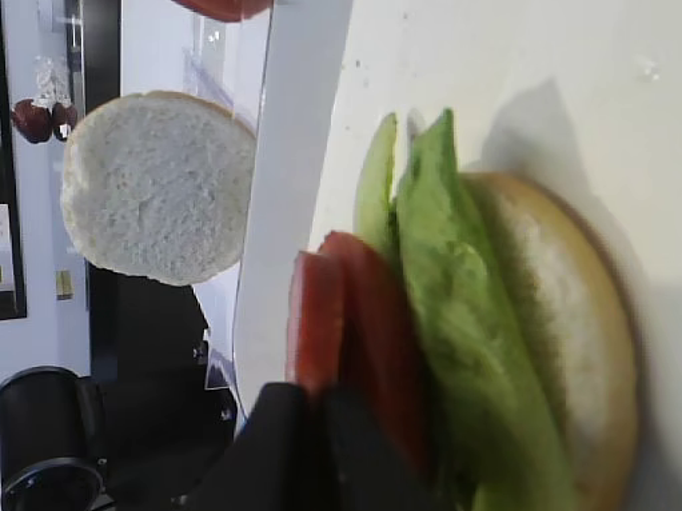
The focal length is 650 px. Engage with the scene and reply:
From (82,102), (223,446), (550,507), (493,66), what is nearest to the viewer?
(550,507)

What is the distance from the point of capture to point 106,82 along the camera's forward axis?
0.737 m

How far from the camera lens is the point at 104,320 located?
929mm

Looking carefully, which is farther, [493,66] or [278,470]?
[493,66]

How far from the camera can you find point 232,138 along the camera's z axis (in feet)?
0.870

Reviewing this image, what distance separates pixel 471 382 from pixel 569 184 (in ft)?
0.151

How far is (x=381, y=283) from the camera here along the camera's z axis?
5.48 inches

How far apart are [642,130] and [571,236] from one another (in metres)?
0.023

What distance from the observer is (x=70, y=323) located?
1728mm

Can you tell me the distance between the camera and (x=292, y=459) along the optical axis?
0.090 m

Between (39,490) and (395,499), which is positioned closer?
(395,499)

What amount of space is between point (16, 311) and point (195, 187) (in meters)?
1.822

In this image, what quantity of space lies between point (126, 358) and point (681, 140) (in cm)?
96.1

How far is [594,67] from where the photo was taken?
130 mm

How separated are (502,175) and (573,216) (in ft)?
0.056

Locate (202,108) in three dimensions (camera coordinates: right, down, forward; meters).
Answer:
(-0.055, -0.058, 0.256)

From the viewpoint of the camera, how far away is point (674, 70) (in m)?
0.115

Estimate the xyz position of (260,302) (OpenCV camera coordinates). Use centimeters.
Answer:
(-3.4, 2.0, 27.3)

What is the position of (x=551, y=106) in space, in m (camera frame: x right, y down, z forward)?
(0.044, -0.032, 0.140)

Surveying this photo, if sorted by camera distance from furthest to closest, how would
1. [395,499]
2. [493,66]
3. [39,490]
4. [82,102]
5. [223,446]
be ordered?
[82,102] → [223,446] → [39,490] → [493,66] → [395,499]

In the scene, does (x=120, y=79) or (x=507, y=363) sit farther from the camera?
(x=120, y=79)

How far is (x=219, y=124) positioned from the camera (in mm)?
261

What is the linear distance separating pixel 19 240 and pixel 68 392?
1393 mm
